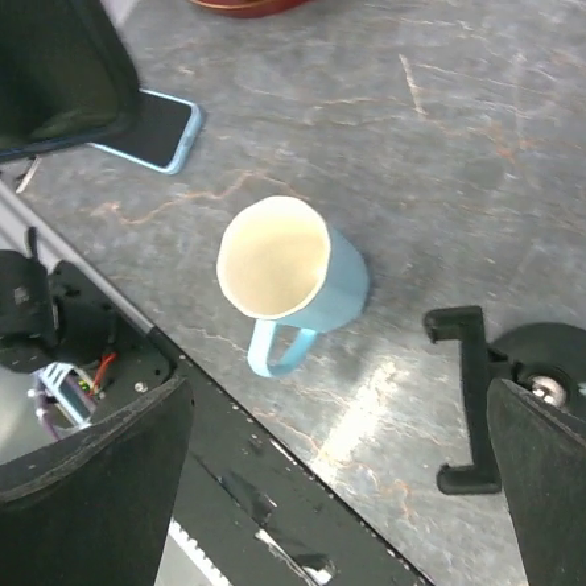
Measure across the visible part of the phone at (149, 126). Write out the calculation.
Physical size: about 7.6 cm
Edge pixels: (136, 161), (162, 93)
Size in the image = sqrt((162 - 136)^2 + (161 - 93)^2) = 73 px
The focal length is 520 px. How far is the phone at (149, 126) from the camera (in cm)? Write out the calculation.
Depth = focal length * physical size / size in the image = 520 * 7.6 / 73 = 54.1 cm
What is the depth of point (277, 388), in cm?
44.3
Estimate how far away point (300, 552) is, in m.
0.409
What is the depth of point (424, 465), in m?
0.388
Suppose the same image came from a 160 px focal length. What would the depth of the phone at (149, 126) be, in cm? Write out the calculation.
Depth = focal length * physical size / size in the image = 160 * 7.6 / 73 = 16.7 cm
